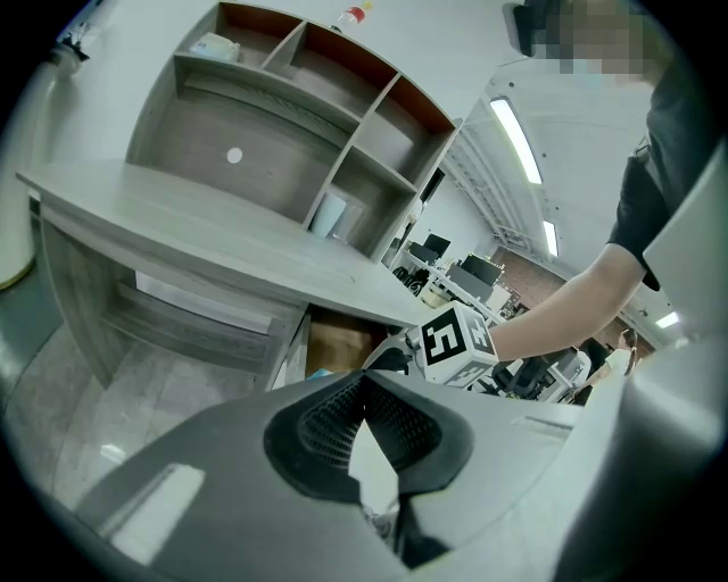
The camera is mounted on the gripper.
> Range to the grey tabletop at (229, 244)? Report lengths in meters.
Approximately 0.188 m.
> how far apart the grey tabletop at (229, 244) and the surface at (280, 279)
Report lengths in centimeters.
Close to 8.9 cm.
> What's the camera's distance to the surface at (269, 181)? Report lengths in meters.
Depth: 0.452 m.
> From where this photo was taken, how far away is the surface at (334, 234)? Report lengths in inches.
21.5 in, roughly.
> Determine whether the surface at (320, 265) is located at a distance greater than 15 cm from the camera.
yep
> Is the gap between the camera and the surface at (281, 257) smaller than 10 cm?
nope
